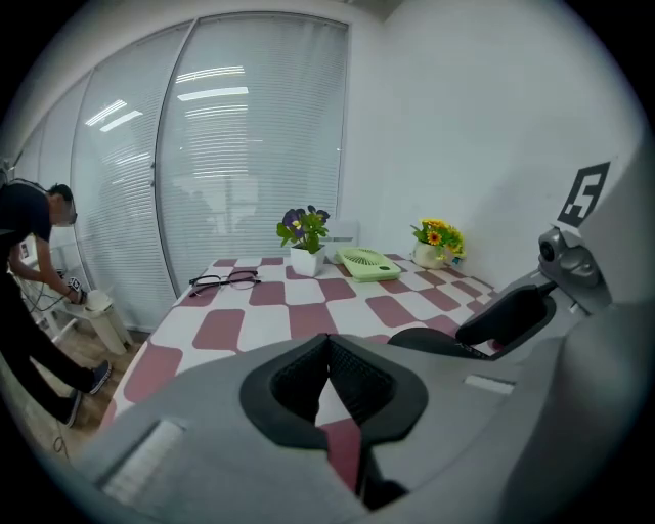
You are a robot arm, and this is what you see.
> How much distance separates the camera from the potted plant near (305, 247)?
About 0.313 m.
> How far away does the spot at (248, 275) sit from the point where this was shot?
About 0.319 m.
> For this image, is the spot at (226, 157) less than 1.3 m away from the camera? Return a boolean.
True
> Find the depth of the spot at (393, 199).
About 0.764 m.
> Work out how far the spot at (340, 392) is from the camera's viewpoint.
About 0.086 m.
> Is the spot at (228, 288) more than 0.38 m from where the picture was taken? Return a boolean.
False
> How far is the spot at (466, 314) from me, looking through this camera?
About 0.228 m.
